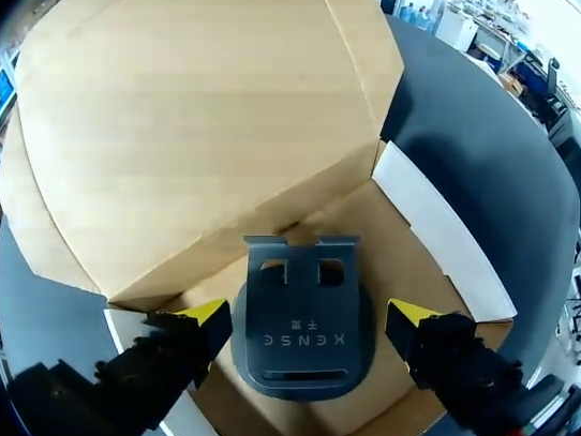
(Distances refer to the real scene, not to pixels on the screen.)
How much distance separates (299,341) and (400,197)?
10.5cm

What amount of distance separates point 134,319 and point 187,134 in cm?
11.3

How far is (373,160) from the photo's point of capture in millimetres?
136

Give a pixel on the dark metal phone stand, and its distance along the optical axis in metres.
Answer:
(304,330), 0.096 metres

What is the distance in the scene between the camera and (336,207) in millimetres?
144

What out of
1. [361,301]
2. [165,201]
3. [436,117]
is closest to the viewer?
[165,201]

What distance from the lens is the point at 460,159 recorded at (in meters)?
0.162

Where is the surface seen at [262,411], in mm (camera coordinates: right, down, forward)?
(-19, 111, 94)

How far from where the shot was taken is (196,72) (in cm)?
8.1

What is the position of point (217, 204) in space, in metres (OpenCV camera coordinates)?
(-0.034, -0.007, 0.102)

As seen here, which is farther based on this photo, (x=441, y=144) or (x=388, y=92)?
(x=441, y=144)

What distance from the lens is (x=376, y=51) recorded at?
0.104 m

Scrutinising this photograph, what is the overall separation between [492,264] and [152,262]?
0.227 meters

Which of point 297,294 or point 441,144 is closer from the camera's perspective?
point 297,294

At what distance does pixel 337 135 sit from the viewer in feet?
0.376

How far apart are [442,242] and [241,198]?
0.388 feet

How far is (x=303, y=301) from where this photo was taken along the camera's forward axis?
0.332 ft

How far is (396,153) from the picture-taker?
120mm
